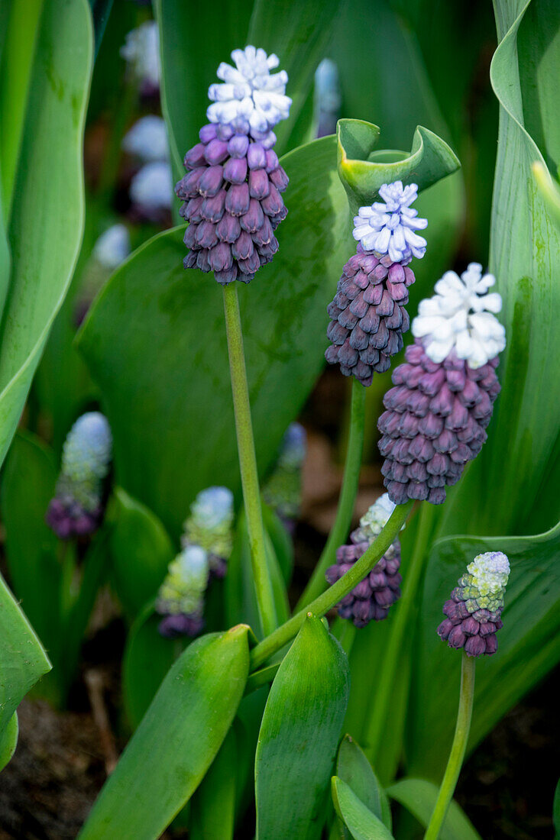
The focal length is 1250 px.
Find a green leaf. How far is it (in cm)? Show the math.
Pixel: (195, 356)
Edge pixels: (122, 484), (334, 141)
Apparent span = sqrt((334 - 122)^2 + (484 - 141)^2) = 403 px
True span ≈ 9.3 cm
Distance = focal length * true span / apparent span = 1250 * 9.3 / 403 = 28.8 cm
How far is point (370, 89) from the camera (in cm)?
35.8
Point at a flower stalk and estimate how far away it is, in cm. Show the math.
Pixel: (249, 460)
Edge pixels: (228, 285), (267, 633)
Apparent span = sqrt((267 - 228)^2 + (633 - 285)^2) = 350 px
True span ≈ 6.8 cm
Distance = focal length * true span / apparent span = 1250 * 6.8 / 350 = 24.3 cm
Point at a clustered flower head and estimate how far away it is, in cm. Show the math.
Pixel: (237, 172)
Edge pixels: (222, 283), (254, 48)
Apparent span = sqrt((254 - 222)^2 + (283 - 48)^2) = 237 px
True span ≈ 4.3 cm
Distance = focal length * true span / apparent span = 1250 * 4.3 / 237 = 22.7 cm
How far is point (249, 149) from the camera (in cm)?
22.5
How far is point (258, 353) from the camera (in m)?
0.290
